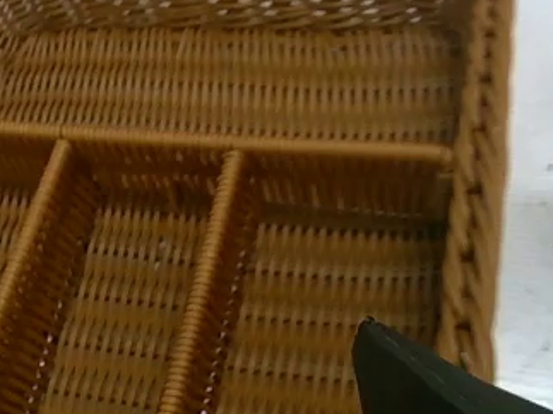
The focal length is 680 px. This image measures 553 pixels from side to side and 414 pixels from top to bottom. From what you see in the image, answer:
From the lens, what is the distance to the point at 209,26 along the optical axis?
1.269 ft

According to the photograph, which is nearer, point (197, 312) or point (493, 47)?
point (197, 312)

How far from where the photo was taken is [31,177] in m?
0.34

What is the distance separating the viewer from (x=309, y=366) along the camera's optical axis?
287 millimetres

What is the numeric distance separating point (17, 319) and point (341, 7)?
225 millimetres

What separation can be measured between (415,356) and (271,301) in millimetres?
183

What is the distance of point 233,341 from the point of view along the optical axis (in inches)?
11.58

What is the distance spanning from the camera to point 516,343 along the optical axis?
0.29 meters

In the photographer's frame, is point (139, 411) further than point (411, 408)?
Yes

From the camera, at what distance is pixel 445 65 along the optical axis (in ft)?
1.14

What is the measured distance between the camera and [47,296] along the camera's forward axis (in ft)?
0.97

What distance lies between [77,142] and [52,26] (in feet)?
0.45

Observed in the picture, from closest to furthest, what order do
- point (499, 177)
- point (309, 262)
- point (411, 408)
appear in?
point (411, 408) < point (499, 177) < point (309, 262)

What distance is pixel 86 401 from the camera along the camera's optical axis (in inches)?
11.49

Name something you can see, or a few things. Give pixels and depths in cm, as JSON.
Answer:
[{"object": "tray", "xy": [197, 96], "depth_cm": 36.8}]

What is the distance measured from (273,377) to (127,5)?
9.02 inches

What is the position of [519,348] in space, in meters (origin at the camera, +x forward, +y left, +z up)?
(0.288, -0.099, -0.058)

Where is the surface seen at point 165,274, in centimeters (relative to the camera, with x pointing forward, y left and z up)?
(31.8, 5.3, -3.2)
